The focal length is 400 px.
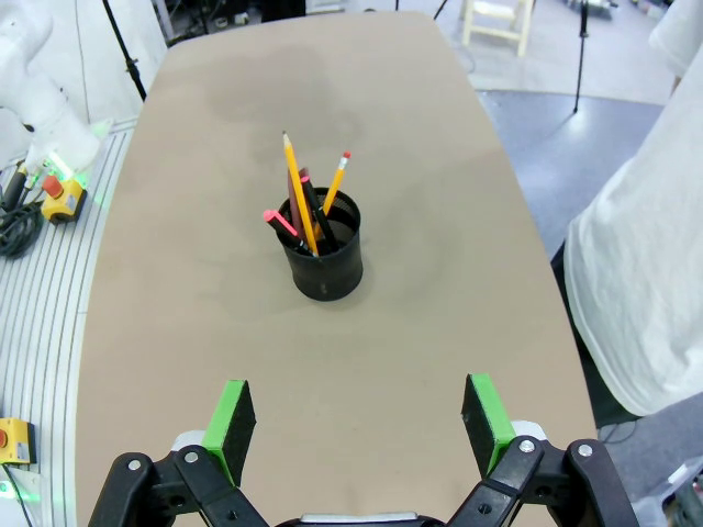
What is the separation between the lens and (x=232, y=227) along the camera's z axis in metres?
0.497

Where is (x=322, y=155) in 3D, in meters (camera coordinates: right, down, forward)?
(-0.042, -0.168, 0.549)

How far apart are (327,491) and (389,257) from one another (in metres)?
0.268

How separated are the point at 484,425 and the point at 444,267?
0.354 metres

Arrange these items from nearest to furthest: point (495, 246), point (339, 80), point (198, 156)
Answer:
point (495, 246) → point (198, 156) → point (339, 80)

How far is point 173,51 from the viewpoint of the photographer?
0.737 meters

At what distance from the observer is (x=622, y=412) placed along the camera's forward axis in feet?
1.701

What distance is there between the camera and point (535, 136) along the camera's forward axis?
1.869 meters

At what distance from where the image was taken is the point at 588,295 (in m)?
0.505

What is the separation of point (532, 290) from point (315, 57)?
56.2 cm

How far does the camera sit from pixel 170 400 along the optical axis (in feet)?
1.296

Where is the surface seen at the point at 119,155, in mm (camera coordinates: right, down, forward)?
(-527, -268, 771)

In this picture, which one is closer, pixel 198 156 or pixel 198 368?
pixel 198 368

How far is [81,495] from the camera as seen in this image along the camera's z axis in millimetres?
337

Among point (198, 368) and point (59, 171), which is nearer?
point (198, 368)

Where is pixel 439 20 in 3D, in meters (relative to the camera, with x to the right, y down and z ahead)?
(0.639, -1.839, 2.442)

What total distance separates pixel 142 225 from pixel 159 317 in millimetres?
153

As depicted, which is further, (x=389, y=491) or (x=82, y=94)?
(x=82, y=94)

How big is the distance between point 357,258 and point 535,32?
302.5 cm

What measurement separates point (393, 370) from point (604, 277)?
1.053 ft

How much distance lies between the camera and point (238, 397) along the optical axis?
5.32 inches

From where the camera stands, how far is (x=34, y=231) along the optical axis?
679 millimetres

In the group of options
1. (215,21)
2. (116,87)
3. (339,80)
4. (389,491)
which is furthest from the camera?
(215,21)
